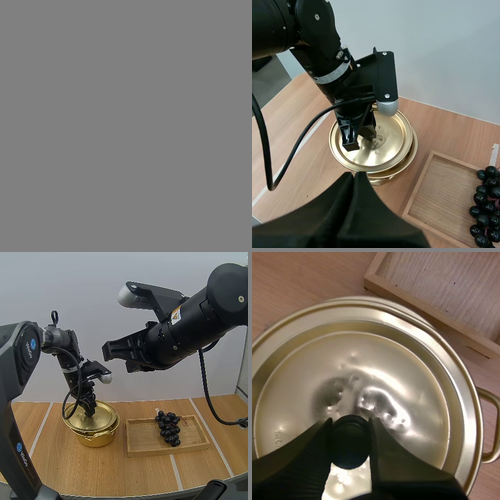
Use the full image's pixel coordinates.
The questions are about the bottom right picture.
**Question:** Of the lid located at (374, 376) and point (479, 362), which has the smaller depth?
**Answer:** The lid located at (374, 376)

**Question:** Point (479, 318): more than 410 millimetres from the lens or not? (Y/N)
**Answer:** N

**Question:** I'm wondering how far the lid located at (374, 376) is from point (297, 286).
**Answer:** 149 millimetres

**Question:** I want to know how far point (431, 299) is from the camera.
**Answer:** 211 millimetres

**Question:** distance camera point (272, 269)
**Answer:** 213 millimetres

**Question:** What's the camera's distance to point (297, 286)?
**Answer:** 215 millimetres

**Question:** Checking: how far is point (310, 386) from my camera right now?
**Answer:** 140 millimetres

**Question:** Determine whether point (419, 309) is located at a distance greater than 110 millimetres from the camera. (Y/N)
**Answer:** Y

